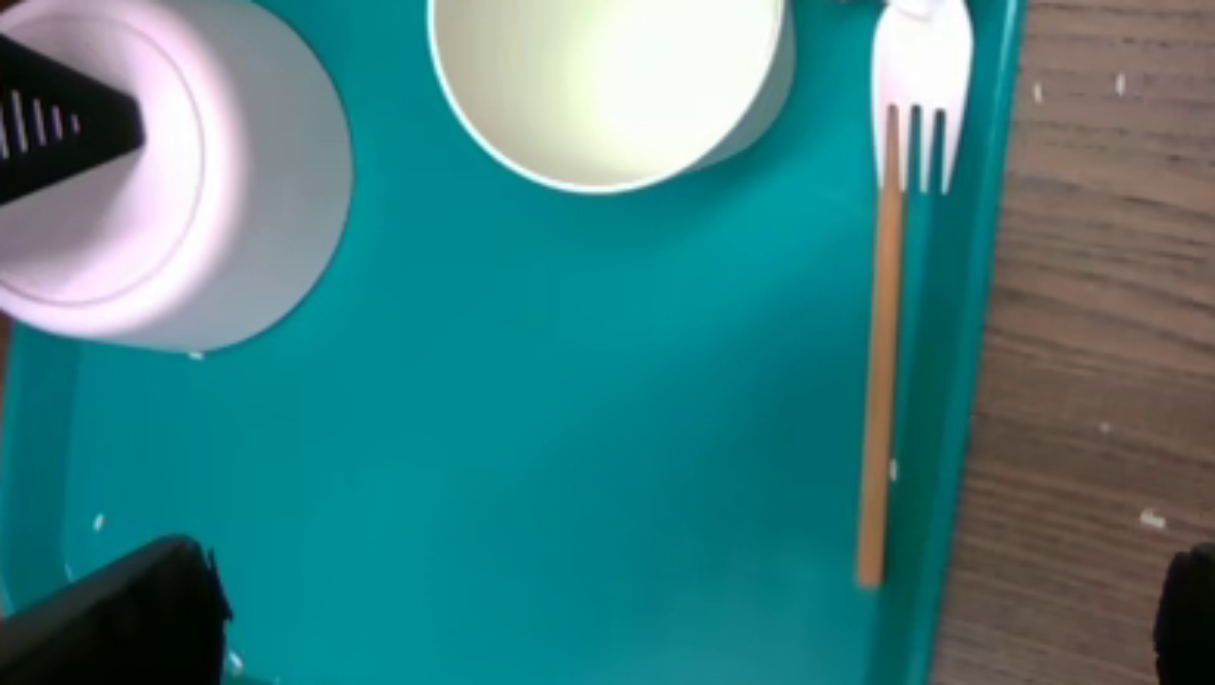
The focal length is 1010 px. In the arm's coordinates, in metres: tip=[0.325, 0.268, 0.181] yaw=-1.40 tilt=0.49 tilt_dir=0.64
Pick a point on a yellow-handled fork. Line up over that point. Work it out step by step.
Yellow-handled fork: pixel (881, 388)
Going straight down, the gripper lands at: (848, 359)
Gap right in the image: about 0.009 m
Gap up in the image: about -0.008 m
Image right, in the arm's axes = (cos(yaw), sin(yaw)) = (cos(-1.40), sin(-1.40)) = (0.170, -0.985)
Image up, in the arm's axes = (-sin(yaw), cos(yaw)) = (0.985, 0.170)
Move = gap right * image right + gap up * image up = 0.009 * (0.170, -0.985) + (-0.008) * (0.985, 0.170) = (-0.006, -0.010) m
Goal = tip + move = (0.325, 0.268) + (-0.006, -0.010) = (0.319, 0.258) m
Distance to move = sqrt((-0.006)^2 + (-0.010)^2) = 0.012 m
Already lined up (within 0.02 m)? 0.012 < 0.02, so yes
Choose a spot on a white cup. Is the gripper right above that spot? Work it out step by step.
White cup: pixel (609, 1)
Going straight down, the gripper lands at: (848, 359)
Gap right in the image: about -0.061 m
Gap up in the image: about 0.094 m
Image right, in the arm's axes = (cos(yaw), sin(yaw)) = (cos(-1.40), sin(-1.40)) = (0.170, -0.985)
Image up, in the arm's axes = (-sin(yaw), cos(yaw)) = (0.985, 0.170)
Move = gap right * image right + gap up * image up = -0.061 * (0.170, -0.985) + 0.094 * (0.985, 0.170) = (0.082, 0.076) m
Goal = tip + move = (0.325, 0.268) + (0.082, 0.076) = (0.407, 0.344) m
Distance to move = sqrt(0.082^2 + 0.076^2) = 0.112 m
Lined up (within 0.02 m)? 0.112 >= 0.02, so no
